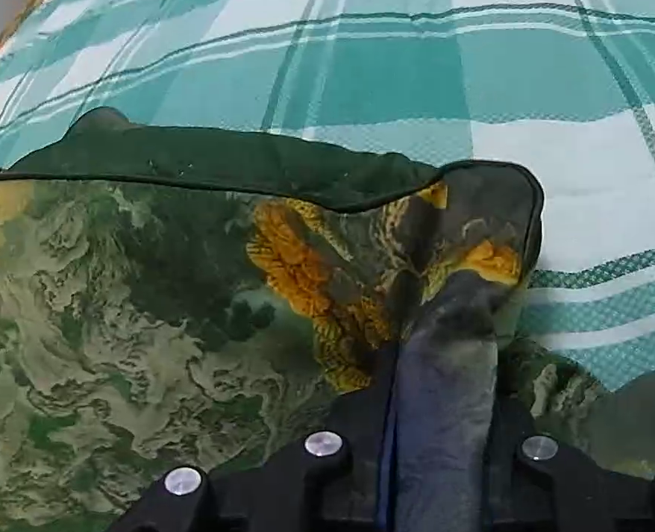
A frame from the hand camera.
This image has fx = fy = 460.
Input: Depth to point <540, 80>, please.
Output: 7.4 inches
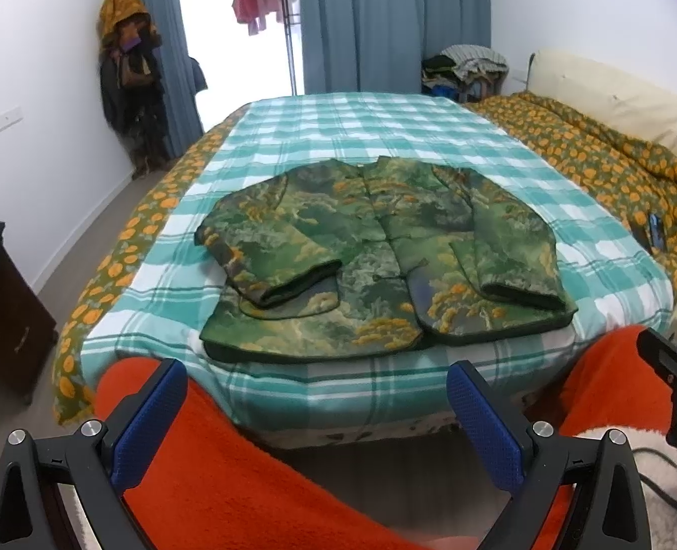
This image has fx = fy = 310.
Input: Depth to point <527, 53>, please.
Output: 63.3 inches
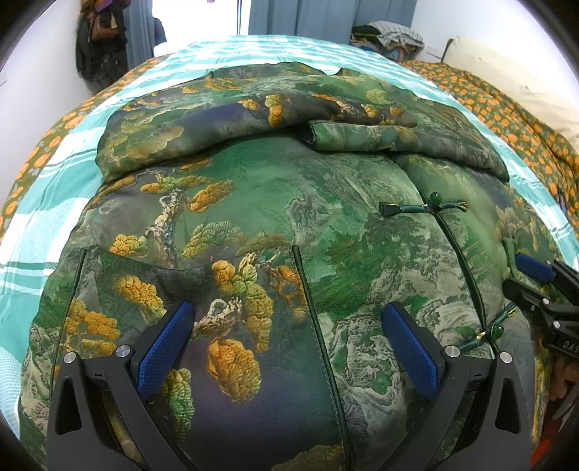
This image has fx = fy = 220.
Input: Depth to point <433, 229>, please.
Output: 4.6 inches
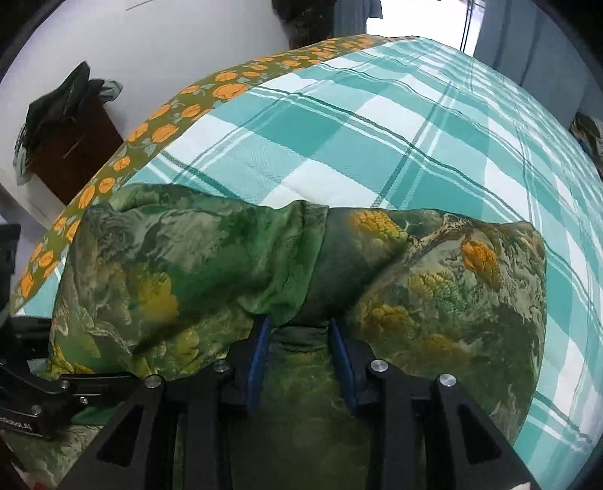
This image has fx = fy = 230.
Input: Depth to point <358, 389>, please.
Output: 2.8 inches
